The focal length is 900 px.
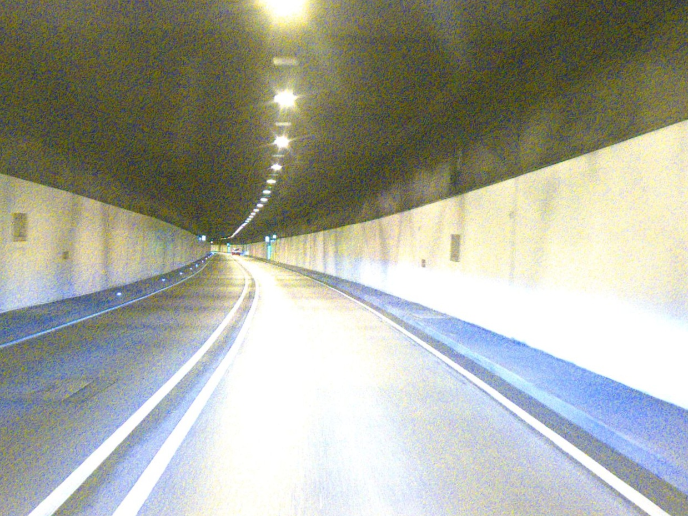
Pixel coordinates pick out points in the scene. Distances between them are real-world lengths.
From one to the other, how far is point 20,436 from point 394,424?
125 inches

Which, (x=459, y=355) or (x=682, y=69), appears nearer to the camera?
(x=682, y=69)

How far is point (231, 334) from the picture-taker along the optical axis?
54.2 feet

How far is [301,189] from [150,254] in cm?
1262

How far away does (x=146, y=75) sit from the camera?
18.6 m

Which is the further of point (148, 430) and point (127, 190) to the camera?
point (127, 190)

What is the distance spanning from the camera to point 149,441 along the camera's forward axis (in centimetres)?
707

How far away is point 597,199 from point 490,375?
252cm

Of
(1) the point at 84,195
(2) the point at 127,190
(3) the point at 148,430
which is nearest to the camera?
(3) the point at 148,430

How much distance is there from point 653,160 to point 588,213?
6.83 ft

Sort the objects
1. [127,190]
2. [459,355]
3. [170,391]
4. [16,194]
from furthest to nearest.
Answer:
[127,190] > [16,194] > [459,355] > [170,391]

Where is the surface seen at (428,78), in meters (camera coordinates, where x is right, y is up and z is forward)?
(1.72, 3.45, 18.08)

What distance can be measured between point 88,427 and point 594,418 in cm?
436

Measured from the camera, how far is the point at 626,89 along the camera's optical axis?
33.7 ft

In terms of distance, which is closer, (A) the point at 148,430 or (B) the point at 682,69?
(A) the point at 148,430

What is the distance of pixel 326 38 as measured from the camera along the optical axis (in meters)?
14.8

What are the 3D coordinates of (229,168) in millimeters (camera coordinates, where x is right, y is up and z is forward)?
(-4968, 3688, 38697)

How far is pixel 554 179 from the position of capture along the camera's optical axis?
13.1m

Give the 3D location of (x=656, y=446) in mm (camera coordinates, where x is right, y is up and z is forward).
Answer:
(2291, -1322, 6604)

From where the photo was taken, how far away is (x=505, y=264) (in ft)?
51.7

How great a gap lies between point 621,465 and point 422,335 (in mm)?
10213

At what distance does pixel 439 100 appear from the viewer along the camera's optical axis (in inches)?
808

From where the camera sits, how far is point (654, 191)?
30.6 ft
